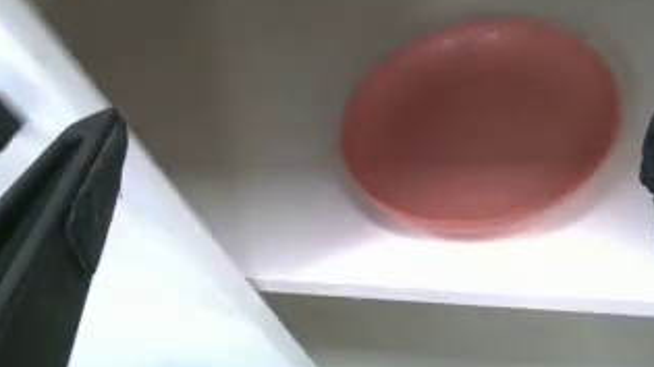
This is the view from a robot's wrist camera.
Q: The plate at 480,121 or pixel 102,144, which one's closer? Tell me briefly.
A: Between pixel 102,144 and the plate at 480,121, the one closer to the camera is pixel 102,144.
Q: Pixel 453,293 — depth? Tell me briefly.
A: Pixel 453,293 has a depth from the camera of 36.7 centimetres.
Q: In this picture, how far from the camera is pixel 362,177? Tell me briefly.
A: Pixel 362,177 has a depth from the camera of 41.2 centimetres.
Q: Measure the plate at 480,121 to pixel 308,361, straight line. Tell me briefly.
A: The plate at 480,121 and pixel 308,361 are 21.8 centimetres apart.
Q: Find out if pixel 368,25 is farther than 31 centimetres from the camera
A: Yes
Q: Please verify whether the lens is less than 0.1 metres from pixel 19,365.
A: Yes
